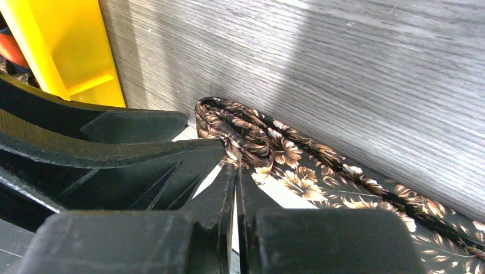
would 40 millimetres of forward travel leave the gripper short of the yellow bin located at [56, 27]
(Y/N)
Y

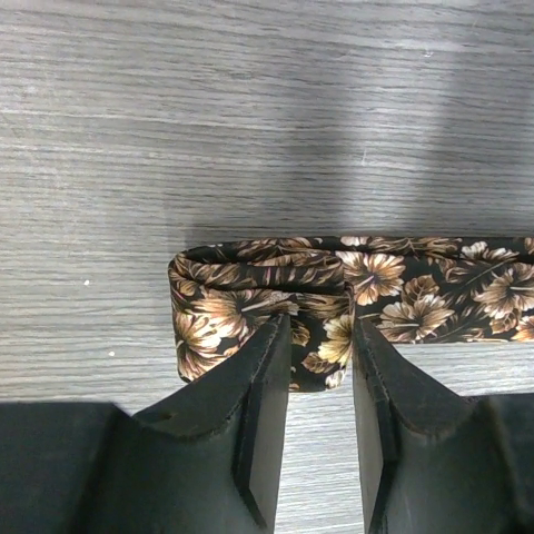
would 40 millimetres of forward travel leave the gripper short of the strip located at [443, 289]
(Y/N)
N

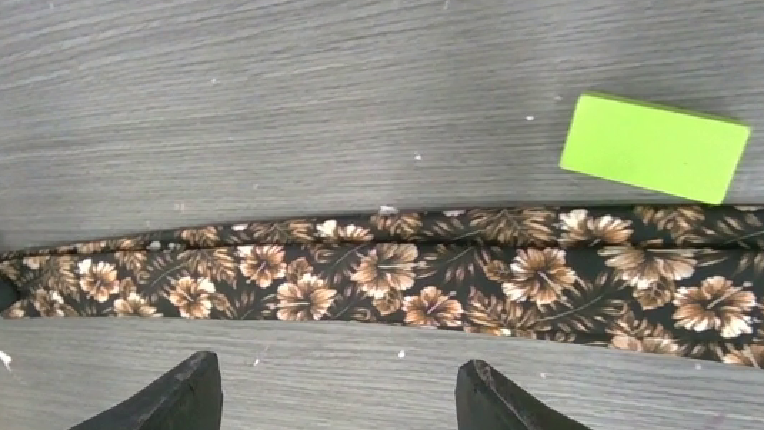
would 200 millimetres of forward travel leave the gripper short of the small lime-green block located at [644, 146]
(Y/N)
N

